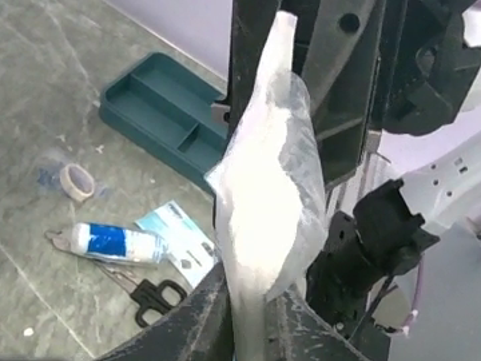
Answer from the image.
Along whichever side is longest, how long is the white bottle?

Roughly 0.091 m at its longest.

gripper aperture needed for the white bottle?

Best guess: 0.034 m.

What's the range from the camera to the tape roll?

Roughly 0.536 m from the viewpoint.

